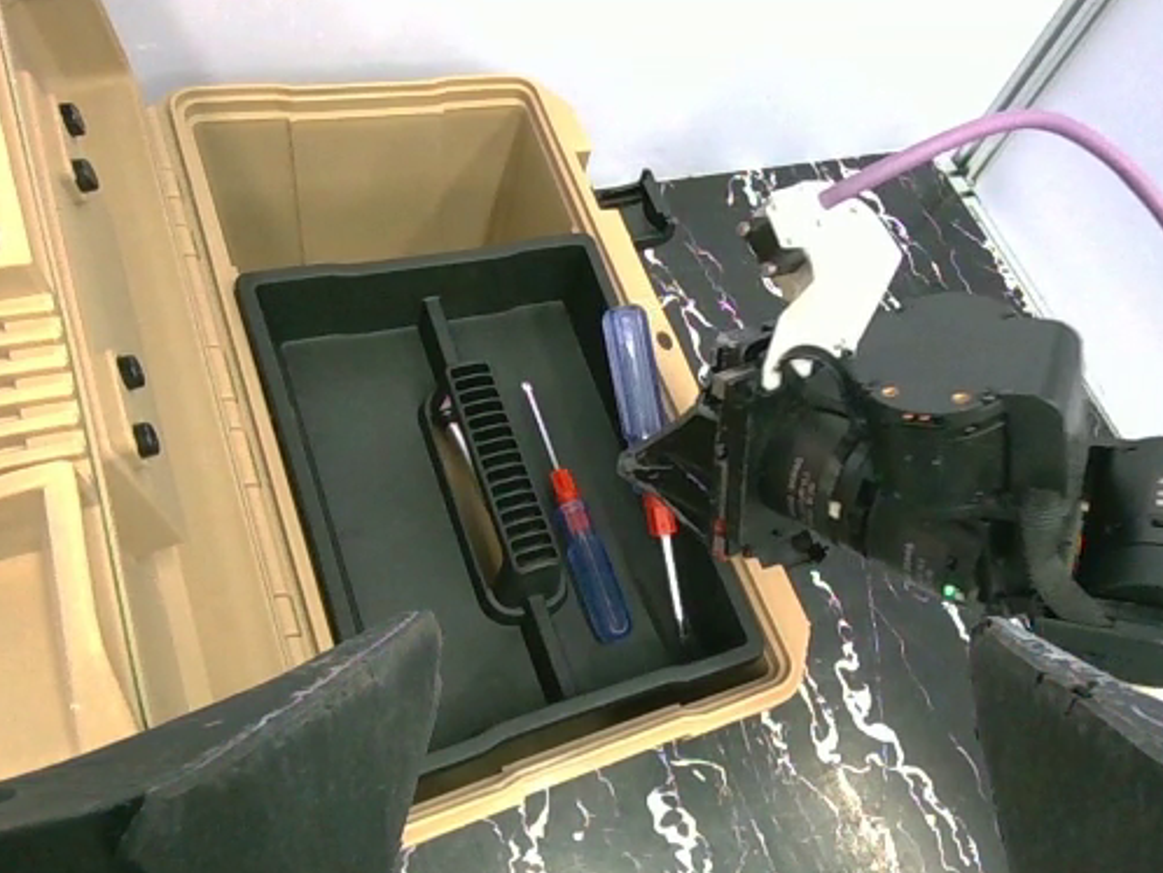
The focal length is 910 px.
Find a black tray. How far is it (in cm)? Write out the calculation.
Location: (337, 330)
Opposite edges: (416, 259), (585, 737)
Apparent span = sqrt((585 - 416)**2 + (737 - 259)**2) = 507 px
True span ~ 28.2 cm
Distance from the camera = focal length * true span / apparent span = 910 * 28.2 / 507 = 50.6 cm
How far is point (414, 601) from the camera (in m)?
0.482
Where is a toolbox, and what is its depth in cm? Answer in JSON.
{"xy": [211, 482], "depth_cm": 41.2}
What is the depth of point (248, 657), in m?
0.387
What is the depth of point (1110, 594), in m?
0.303
